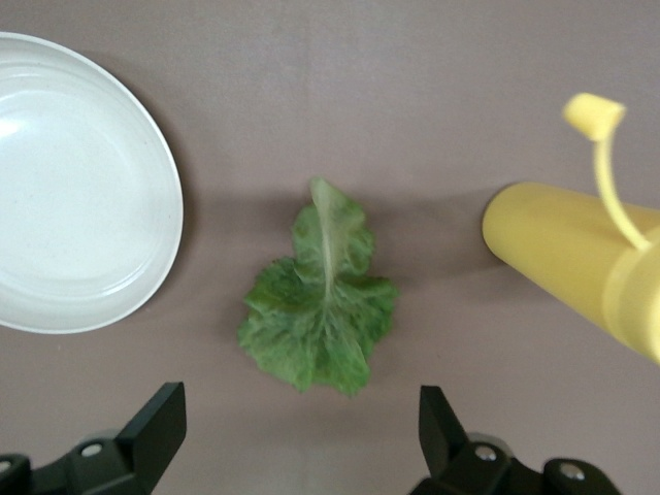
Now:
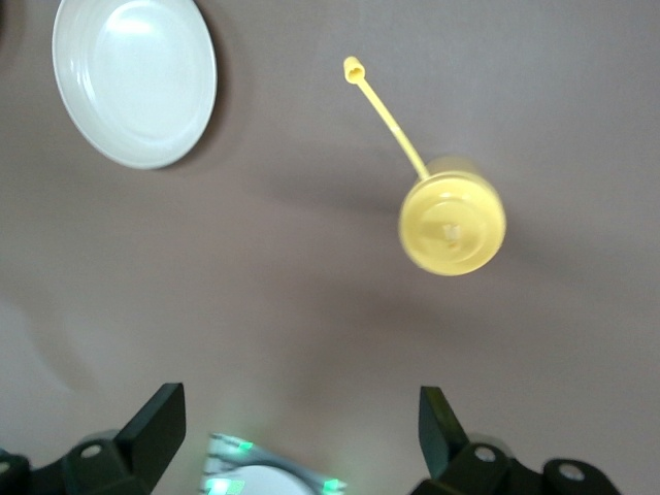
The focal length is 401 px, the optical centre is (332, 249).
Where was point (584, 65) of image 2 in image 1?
[645, 40]
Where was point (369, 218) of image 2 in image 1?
[433, 290]
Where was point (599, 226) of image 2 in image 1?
out of view
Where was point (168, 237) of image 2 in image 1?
hidden
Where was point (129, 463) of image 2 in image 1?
on the gripper
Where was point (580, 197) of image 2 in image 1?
out of view
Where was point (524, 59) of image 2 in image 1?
[576, 50]
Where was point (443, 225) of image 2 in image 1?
out of view
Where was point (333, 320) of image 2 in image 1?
[415, 426]
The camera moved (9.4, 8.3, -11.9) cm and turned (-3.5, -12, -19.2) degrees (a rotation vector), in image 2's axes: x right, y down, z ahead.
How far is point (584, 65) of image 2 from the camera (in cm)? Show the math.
In image 1: (645, 40)
Lens distortion: small
Without the rotation = (645, 40) rotated by (3.5, 12, 19.2) degrees = (901, 116)
Shift in x = 901 - 584 = 317 px
Pixels from centre = 901 - 332 = 569 px
Depth = (focal length · move right - pixels from centre · move ahead) / shift = (401 · 9.4 - 569 · (-11.9)) / 317 = (3769.4 - (-6771.1)) / 317 = 10540.5 / 317 = 33.3 cm
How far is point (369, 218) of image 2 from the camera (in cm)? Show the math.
In image 1: (433, 290)
Lens distortion: small
Without the rotation = (433, 290) rotated by (3.5, 12, 19.2) degrees = (509, 315)
Shift in x = 509 - 369 = 140 px
Pixels from centre = 509 - 332 = 177 px
Depth = (focal length · move right - pixels from centre · move ahead) / shift = (401 · 9.4 - 177 · (-11.9)) / 140 = (3769.4 - (-2106.3)) / 140 = 5875.7 / 140 = 42.0 cm
